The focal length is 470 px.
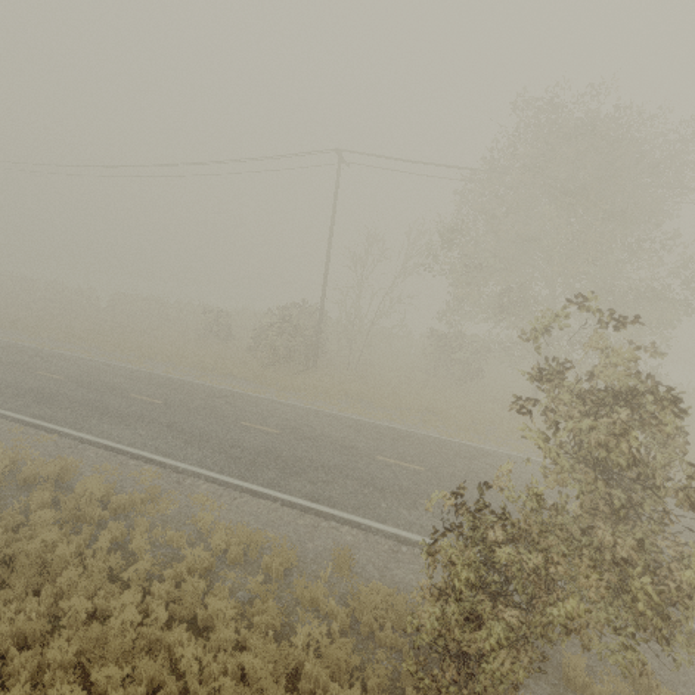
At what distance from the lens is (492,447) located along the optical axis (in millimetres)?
18834

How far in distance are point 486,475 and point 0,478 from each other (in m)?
13.6

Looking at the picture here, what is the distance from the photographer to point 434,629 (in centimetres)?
694

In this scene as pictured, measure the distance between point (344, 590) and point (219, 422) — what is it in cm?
845

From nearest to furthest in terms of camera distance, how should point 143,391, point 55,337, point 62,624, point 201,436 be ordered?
1. point 62,624
2. point 201,436
3. point 143,391
4. point 55,337

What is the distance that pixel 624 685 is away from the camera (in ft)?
28.7

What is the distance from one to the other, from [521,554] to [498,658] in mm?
1399

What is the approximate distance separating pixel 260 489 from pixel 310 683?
5.56 m

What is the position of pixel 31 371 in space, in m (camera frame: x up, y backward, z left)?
(-1.01, -19.53, 13.71)

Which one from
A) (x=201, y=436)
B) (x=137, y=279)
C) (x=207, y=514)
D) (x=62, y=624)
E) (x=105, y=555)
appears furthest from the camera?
(x=137, y=279)

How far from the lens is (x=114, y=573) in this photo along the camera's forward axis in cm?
940

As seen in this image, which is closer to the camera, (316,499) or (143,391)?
(316,499)

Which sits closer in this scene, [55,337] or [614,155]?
[614,155]

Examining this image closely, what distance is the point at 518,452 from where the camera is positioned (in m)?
18.7

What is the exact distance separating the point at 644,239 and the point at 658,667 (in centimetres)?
1527

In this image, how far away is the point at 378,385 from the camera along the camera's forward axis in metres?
23.9

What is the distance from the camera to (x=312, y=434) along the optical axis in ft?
55.6

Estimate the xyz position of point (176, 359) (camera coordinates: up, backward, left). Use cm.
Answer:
(-58, -2449, 913)

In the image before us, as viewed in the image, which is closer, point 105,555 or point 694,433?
point 105,555

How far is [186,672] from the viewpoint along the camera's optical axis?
7526 mm

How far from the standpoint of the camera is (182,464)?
45.1 feet
